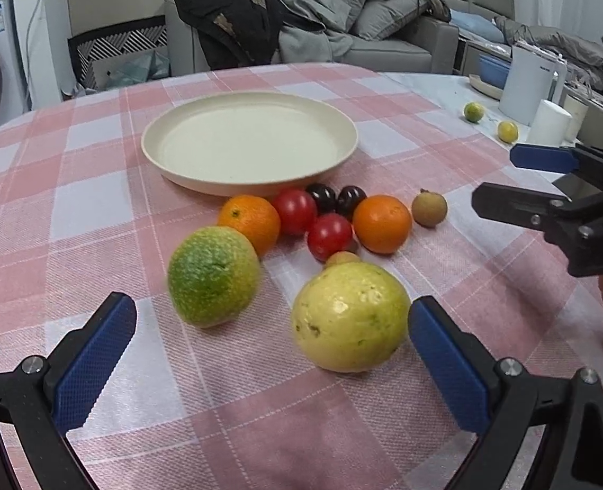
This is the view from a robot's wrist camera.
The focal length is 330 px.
pixel <454, 386> depth from viewpoint - 8.1 centimetres
more remote of pixel <293, 481> and pixel <18, 312> - Pixel <18, 312>
camera range to pixel <473, 180> - 30.1 centimetres
spatial distance pixel <343, 211> to pixel <342, 92> - 28.7 centimetres
pixel <342, 92> camera distance - 44.0 centimetres
pixel <198, 3> depth estimate - 75.0 centimetres
